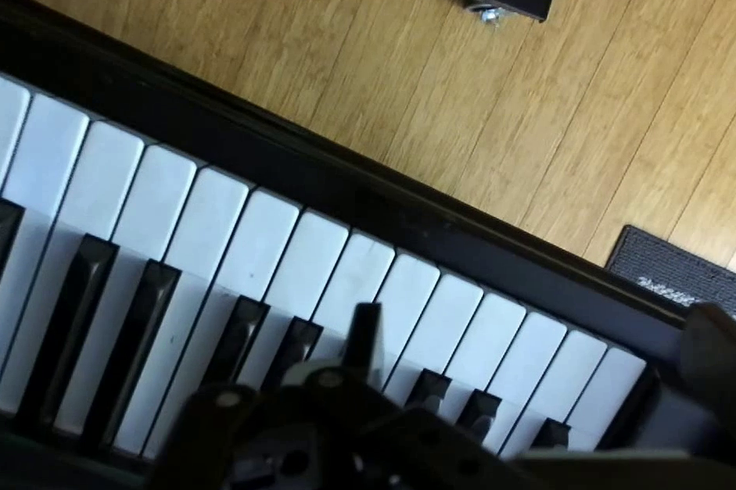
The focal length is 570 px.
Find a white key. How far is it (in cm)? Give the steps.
Pixel: (355, 278)
Edges: (316, 358), (375, 240)
Size in the image = √((375 - 316)² + (358 - 240)²) = 132 px
True size ≈ 6.4 cm
Depth = focal length × true size / size in the image = 570 × 6.4 / 132 = 27.6 cm
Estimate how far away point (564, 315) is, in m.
0.296
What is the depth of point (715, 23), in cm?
95.9
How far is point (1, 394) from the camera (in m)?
0.266
